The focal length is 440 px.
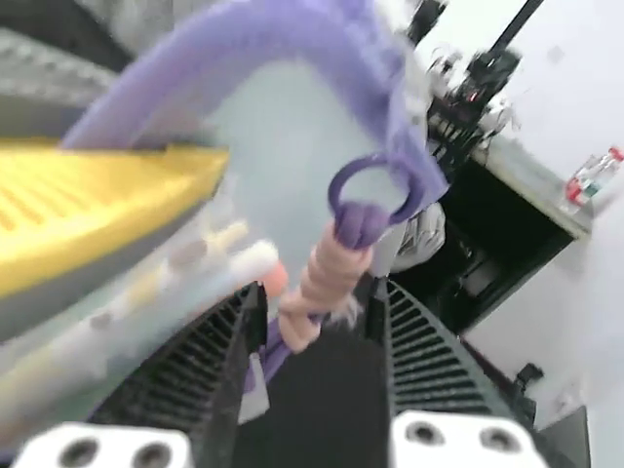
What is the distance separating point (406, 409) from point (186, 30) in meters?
0.09

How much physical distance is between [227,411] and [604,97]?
1810mm

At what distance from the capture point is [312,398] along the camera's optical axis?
29.6 cm

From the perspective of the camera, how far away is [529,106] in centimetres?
164.9

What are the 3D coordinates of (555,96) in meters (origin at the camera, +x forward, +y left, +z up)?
(1.596, -0.892, 0.474)

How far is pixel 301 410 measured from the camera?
285mm

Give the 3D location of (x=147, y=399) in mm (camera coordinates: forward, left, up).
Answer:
(87, 31, -34)

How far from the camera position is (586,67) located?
59.98 inches

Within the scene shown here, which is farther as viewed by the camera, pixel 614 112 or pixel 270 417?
pixel 614 112

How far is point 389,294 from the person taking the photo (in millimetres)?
121

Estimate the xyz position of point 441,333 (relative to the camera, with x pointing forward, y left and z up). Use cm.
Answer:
(10.2, -3.1, -2.4)

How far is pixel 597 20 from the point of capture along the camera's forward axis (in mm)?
1482

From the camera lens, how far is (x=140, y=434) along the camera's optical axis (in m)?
0.08

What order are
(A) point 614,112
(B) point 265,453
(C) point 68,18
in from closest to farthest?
(B) point 265,453 → (C) point 68,18 → (A) point 614,112

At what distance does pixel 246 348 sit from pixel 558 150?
1.79 meters

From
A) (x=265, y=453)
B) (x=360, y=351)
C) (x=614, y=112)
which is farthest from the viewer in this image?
(x=614, y=112)

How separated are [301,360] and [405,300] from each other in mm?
217

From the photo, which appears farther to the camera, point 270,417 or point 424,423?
point 270,417

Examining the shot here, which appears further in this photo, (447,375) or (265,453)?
(265,453)

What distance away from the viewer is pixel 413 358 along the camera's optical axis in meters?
0.10

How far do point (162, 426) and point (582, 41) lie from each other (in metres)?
1.86

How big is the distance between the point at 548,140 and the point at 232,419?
5.943ft

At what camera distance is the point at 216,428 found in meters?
0.09
